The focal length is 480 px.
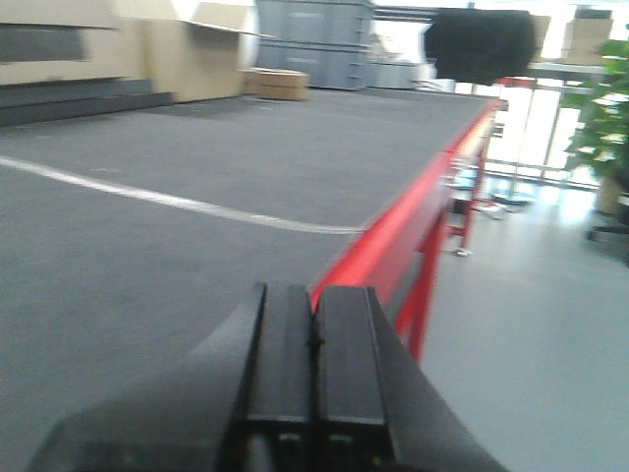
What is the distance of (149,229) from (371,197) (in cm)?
32.6

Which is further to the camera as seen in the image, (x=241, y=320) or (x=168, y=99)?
(x=168, y=99)

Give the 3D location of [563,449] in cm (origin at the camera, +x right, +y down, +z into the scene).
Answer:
(69.3, 63.6, 129.8)

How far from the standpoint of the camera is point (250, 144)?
104.9 cm

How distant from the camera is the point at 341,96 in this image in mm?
2268

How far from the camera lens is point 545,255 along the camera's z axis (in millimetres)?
2657

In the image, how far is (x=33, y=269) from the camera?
0.422 metres

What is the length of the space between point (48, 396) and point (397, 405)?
0.268 meters

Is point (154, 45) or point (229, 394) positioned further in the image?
point (154, 45)

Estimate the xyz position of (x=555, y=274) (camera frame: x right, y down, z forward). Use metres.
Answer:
(1.249, 0.309, 2.420)

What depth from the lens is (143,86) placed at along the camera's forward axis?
1.498 metres

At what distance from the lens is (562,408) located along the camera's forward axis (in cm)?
147.4

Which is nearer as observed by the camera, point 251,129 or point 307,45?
point 251,129

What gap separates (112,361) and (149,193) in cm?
38.6

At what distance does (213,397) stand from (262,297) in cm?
4.2

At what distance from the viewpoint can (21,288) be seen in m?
0.384

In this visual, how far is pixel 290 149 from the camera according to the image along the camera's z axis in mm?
1006
